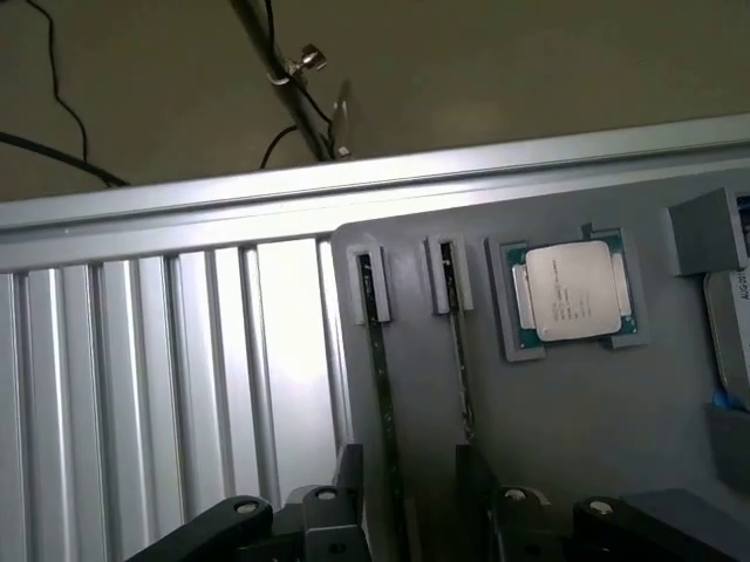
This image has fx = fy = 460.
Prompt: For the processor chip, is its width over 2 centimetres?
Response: yes

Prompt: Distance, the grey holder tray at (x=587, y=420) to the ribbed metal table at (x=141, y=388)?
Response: 21.9 centimetres

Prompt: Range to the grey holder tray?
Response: 21.2 centimetres

